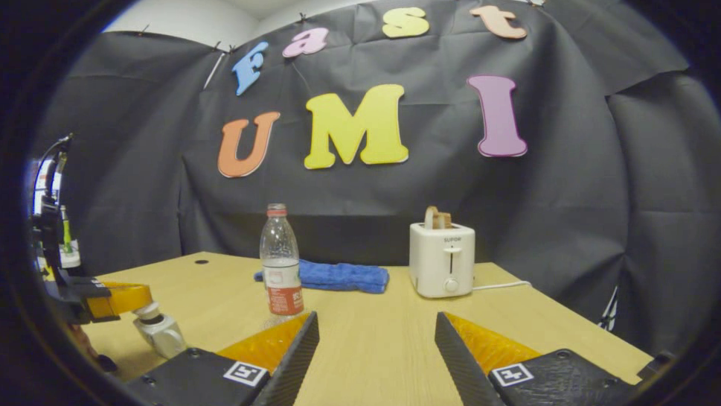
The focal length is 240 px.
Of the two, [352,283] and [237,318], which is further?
[352,283]

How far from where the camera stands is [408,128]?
0.70m

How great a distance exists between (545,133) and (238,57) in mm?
1755

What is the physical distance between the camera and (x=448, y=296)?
0.46 metres

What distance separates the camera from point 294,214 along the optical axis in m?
0.81

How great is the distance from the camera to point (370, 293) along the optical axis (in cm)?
51.8

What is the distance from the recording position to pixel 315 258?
802 mm

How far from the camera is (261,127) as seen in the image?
933mm

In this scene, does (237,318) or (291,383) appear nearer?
(291,383)

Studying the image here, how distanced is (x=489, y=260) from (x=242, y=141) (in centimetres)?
111.7

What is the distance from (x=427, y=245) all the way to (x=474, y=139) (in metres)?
0.40

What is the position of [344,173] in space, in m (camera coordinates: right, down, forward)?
(-0.054, -0.107, 0.769)

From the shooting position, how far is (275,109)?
3.036ft

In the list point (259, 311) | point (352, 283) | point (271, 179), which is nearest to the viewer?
point (259, 311)

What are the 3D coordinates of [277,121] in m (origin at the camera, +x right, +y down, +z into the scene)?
(-0.352, -0.384, 0.907)

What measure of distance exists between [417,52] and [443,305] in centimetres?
94.7

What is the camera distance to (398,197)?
2.305 ft

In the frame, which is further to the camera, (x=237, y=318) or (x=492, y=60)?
(x=492, y=60)

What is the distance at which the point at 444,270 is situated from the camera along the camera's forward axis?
0.45 meters

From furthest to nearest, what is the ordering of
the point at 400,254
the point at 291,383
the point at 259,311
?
the point at 400,254 > the point at 259,311 > the point at 291,383

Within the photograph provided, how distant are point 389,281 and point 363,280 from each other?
0.08 metres

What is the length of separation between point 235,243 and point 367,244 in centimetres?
59.4

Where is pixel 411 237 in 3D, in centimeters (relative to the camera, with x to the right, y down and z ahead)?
(13.6, 10.3, 62.0)
